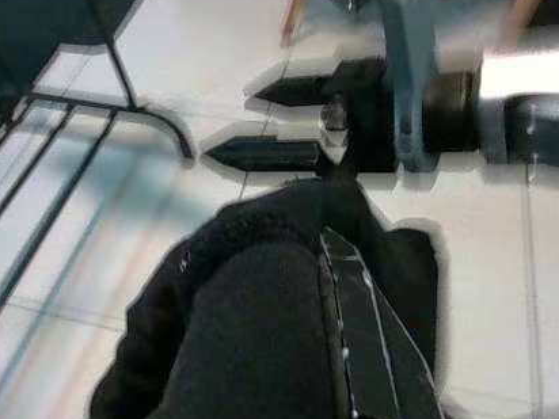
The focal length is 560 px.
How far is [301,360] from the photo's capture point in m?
0.073

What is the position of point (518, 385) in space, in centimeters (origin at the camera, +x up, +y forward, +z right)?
(-27.7, 89.1, 37.7)

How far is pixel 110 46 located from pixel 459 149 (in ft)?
2.777

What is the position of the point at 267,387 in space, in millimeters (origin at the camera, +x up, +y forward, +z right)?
(-22, 70, -2)

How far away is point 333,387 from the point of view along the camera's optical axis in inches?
2.82

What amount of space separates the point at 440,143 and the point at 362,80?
0.051 m

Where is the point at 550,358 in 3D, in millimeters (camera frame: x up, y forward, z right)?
(-236, 896, 429)

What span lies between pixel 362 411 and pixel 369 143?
0.234 m

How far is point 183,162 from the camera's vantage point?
116.0 centimetres

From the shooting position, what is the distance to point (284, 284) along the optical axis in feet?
0.274

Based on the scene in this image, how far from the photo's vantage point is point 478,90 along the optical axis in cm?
26.7

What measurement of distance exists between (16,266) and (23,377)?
0.212 metres

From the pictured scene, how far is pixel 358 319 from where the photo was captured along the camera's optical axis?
82mm

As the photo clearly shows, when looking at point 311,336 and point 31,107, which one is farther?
point 31,107

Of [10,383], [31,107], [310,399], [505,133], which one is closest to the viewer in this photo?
[310,399]

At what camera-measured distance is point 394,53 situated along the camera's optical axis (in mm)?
257

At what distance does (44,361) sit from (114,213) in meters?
0.305

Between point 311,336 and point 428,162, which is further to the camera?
point 428,162

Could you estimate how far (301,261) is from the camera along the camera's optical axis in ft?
0.291

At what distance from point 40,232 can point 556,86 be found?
1.002 m

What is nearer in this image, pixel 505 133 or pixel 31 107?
pixel 505 133

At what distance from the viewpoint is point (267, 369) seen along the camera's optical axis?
72 mm

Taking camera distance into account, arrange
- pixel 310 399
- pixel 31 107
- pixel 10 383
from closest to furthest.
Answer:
pixel 310 399, pixel 10 383, pixel 31 107
